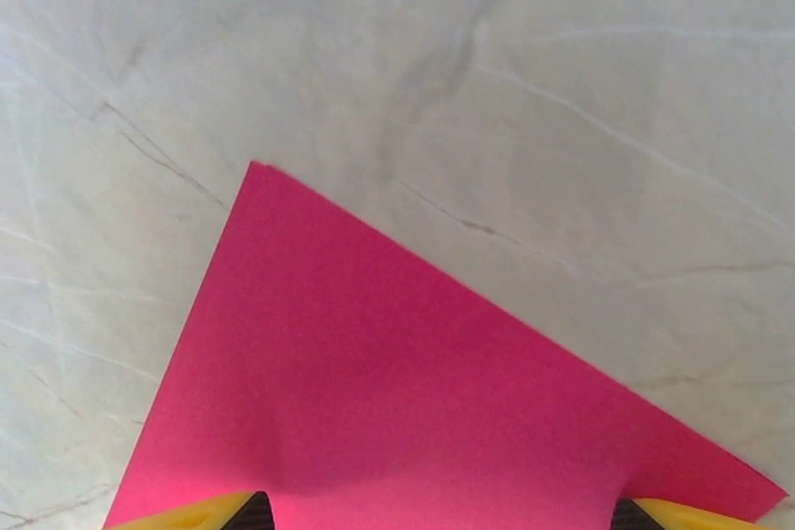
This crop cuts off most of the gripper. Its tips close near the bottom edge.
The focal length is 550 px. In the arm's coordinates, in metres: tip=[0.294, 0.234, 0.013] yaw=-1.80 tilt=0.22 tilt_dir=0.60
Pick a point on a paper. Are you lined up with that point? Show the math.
Paper: pixel (446, 461)
Going straight down, the gripper lands at: (448, 512)
Offset right in the image ≈ 0.000 m
Offset up in the image ≈ 0.010 m
Image right, in the arm's axes = (cos(yaw), sin(yaw)) = (cos(-1.80), sin(-1.80)) = (-0.227, -0.974)
Image up, in the arm's axes = (-sin(yaw), cos(yaw)) = (0.974, -0.227)
Move = offset right × image right + offset up × image up = 0.000 × (-0.227, -0.974) + 0.010 × (0.974, -0.227) = (0.010, -0.002) m
Goal = tip + move = (0.294, 0.234) + (0.010, -0.002) = (0.304, 0.232) m
Length of the move = √(0.010² + (-0.002)²) = 0.010 m
Lined up (within 0.02 m)? 0.010 < 0.02, so yes
